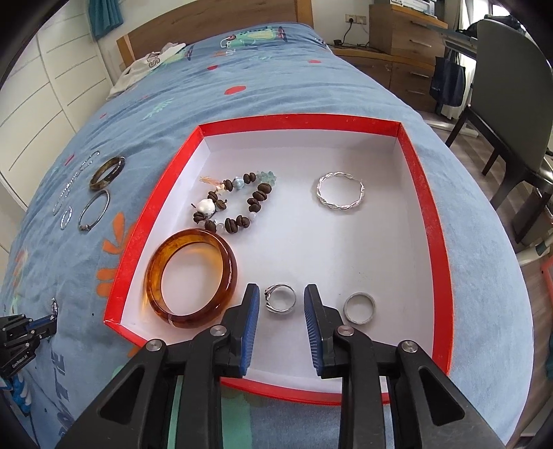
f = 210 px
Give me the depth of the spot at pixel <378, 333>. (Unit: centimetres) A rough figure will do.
About 11 centimetres.

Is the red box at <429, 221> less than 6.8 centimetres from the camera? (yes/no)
no

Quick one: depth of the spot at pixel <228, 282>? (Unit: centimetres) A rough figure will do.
Roughly 13 centimetres from the viewpoint.

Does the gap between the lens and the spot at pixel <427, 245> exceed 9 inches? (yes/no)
no

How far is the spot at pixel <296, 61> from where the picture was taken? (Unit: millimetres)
It's roughly 465 millimetres from the lens.

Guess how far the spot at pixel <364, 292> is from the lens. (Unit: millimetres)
The spot at pixel <364, 292> sits about 125 millimetres away.

